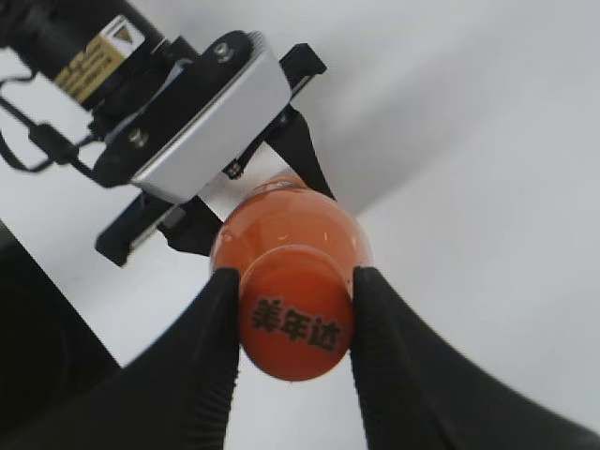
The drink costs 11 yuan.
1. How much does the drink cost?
11 yuan
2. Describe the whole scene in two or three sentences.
An orange bottle is seen cap-first over a pale surface, with dark gripper fingers coming in from the bottom edge. At the upper left is another mechanical device with black jaws, a light metallic body and a cable, reaching towards the bottle.
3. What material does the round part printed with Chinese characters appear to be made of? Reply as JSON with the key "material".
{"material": "plastic"}
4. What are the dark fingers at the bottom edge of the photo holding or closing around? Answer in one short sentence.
They are on either side of the cap of a bottle.
